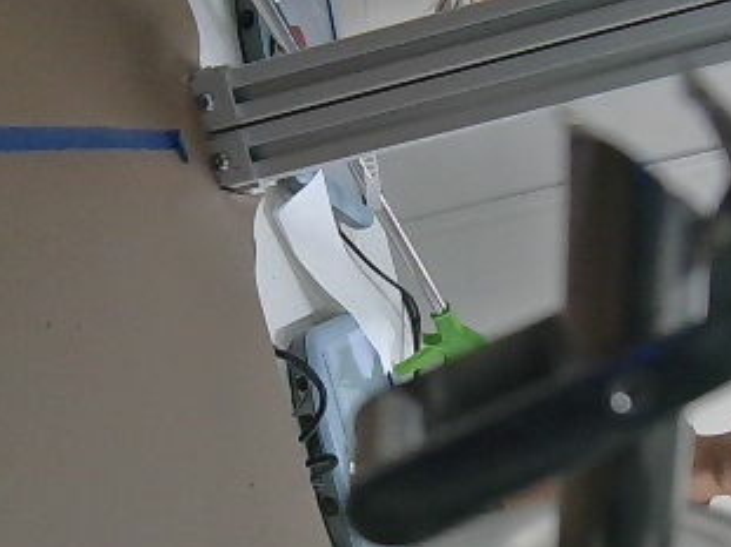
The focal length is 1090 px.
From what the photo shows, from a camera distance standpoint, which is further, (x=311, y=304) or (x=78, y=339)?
(x=311, y=304)

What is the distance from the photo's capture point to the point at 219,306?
59.5 cm

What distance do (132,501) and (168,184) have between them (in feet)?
0.57

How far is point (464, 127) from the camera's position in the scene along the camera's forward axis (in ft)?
1.90

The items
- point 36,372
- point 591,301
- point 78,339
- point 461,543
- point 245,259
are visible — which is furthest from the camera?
point 245,259

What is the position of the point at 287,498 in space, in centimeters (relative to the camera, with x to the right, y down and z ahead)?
(-4.5, 13.0, 62.4)

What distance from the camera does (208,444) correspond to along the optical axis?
54.7 centimetres

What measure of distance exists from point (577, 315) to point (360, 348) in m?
0.91

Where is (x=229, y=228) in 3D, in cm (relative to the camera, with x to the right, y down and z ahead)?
(-7.6, -2.4, 62.7)

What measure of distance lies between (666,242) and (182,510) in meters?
0.40

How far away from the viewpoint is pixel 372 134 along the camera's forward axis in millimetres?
592

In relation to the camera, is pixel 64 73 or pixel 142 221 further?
pixel 142 221

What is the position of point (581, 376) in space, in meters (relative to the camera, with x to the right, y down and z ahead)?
(0.030, 0.014, 0.147)

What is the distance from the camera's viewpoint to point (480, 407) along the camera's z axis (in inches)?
6.55

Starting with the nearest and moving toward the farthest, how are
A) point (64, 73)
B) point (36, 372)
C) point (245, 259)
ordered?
point (36, 372), point (64, 73), point (245, 259)

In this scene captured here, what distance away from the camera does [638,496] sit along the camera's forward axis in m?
0.15

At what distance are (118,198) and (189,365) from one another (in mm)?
88

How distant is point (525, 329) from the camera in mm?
166

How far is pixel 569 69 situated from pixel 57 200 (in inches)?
10.18

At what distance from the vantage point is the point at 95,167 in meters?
0.51

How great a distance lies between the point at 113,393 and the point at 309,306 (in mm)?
545

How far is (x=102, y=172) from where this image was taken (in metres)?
0.51

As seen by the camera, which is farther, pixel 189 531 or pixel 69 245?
pixel 189 531
